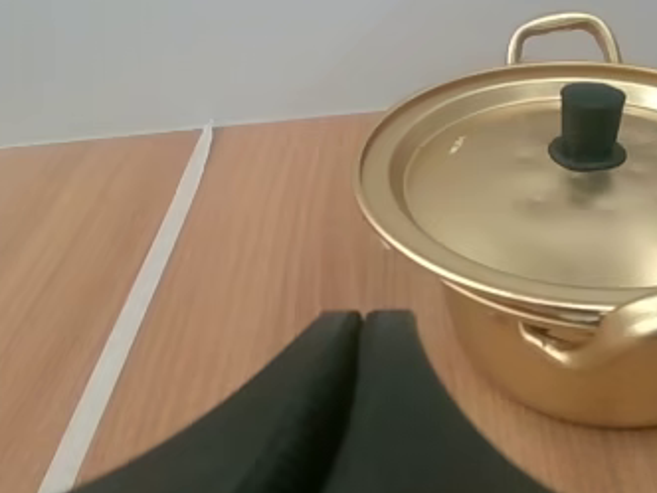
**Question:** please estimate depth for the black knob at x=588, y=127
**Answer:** 0.252 m

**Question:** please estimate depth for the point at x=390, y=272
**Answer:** 0.362 m

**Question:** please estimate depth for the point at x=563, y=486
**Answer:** 0.254 m

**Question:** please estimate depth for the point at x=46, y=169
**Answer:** 0.499 m

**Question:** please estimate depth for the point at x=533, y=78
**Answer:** 0.329 m

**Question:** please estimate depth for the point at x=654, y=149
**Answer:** 0.271 m

